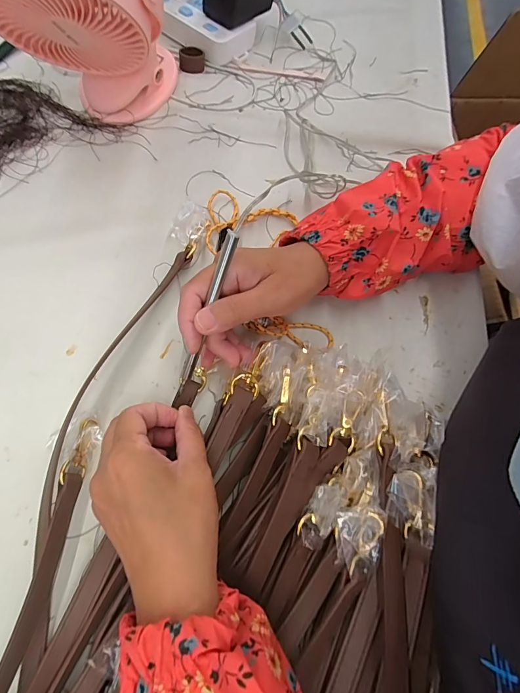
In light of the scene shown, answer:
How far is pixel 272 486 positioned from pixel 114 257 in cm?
24.6

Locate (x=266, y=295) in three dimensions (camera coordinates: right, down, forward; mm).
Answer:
(2, -39, 260)

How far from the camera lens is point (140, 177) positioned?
1.174ft

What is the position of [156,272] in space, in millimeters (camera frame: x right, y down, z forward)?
(-99, -72, 327)

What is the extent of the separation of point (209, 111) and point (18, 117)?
215mm

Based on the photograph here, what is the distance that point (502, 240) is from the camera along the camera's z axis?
0.985ft

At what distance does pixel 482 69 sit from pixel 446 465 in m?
0.540

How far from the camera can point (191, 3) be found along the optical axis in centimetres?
39.3

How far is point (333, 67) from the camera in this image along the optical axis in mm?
428

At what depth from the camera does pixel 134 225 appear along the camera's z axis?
1.132ft

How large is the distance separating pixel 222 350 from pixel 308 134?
264 millimetres

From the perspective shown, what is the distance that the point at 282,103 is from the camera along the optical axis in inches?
15.81

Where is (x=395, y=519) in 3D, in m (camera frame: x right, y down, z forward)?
(0.088, 0.115, 0.283)

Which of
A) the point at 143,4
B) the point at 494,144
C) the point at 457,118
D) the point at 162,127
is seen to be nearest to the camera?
the point at 143,4

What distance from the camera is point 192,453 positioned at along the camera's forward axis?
25.5cm

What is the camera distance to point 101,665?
23.7cm

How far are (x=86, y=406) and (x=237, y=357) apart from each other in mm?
133

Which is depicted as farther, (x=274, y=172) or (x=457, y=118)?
(x=457, y=118)

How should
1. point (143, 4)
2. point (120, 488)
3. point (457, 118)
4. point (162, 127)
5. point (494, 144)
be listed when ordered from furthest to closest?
1. point (457, 118)
2. point (162, 127)
3. point (494, 144)
4. point (143, 4)
5. point (120, 488)

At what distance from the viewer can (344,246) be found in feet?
0.963

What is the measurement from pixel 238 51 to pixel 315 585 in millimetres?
534

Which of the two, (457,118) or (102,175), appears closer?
(102,175)

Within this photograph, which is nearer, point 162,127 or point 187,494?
point 187,494
